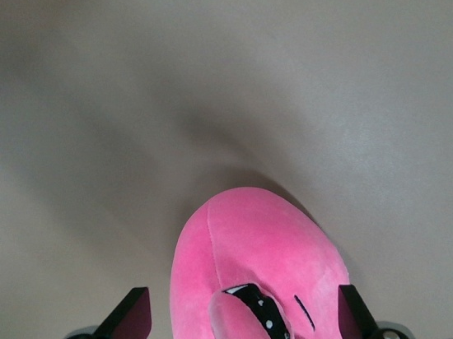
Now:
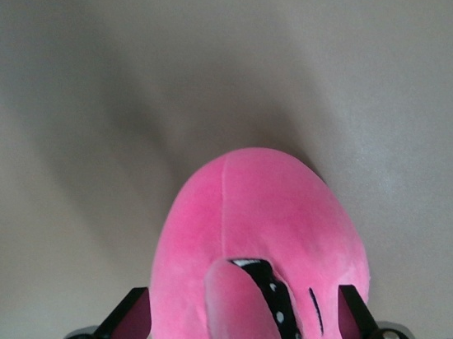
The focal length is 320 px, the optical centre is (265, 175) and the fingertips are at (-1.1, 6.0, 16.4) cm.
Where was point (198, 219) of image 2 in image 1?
[195, 261]
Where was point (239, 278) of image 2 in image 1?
[232, 303]
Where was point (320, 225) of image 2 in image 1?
[293, 244]
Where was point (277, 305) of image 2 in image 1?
[266, 315]
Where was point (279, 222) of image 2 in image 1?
[259, 250]
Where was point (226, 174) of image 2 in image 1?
[210, 220]
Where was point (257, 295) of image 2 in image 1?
[247, 313]
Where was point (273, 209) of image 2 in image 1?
[252, 241]
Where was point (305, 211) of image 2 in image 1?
[278, 236]
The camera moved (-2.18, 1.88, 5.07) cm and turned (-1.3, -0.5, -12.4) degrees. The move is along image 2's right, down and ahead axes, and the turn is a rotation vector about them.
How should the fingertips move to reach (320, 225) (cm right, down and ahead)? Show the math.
Match in image 1: (293, 244)
Lens distortion: small
Without the rotation = (293, 244) rotated by (1.3, 0.5, 12.4) degrees = (281, 241)
Shift in x = 281 - 320 = -39 px
Pixels from centre = 281 - 265 = 16 px
Depth = (focal length * move right - pixels from centre * move ahead) / shift = (320 * (-2.18) - 16 * 5.07) / (-39) = (-697.6 - 81.12) / (-39) = -778.72 / (-39) = 20.0 cm
Right of the camera = (x - centre x) * depth / focal length = (320 - 265) * 20.0 / 320 = 3.4 cm
Down from the camera = (y - centre y) * depth / focal length = (225 - 175) * 20.0 / 320 = 3.1 cm
From the fingertips = (right, down, depth) - fingertips = (3.4, 3.1, 20.0) - (-1.1, 6.0, 16.4) = (4.5, -2.9, 3.6) cm
Between the fingers? no
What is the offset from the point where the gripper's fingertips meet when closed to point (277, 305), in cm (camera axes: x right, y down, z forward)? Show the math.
Match in image 1: (266, 315)
Lens distortion: small
Without the rotation = (266, 315) rotated by (1.3, 0.5, 12.4) degrees = (240, 304)
Shift in x = 240 - 277 = -37 px
Pixels from centre = 240 - 265 = -25 px
Depth = (focal length * move right - pixels from centre * move ahead) / shift = (320 * (-2.18) - (-25) * 5.07) / (-37) = (-697.6 - (-126.75)) / (-37) = -570.85 / (-37) = 15.4 cm
Right of the camera = (x - centre x) * depth / focal length = (277 - 265) * 15.4 / 320 = 0.6 cm
Down from the camera = (y - centre y) * depth / focal length = (305 - 175) * 15.4 / 320 = 6.3 cm
From the fingertips = (right, down, depth) - fingertips = (0.6, 6.3, 15.4) - (-1.1, 6.0, 16.4) = (1.7, 0.3, -1.0) cm
Between the fingers? yes
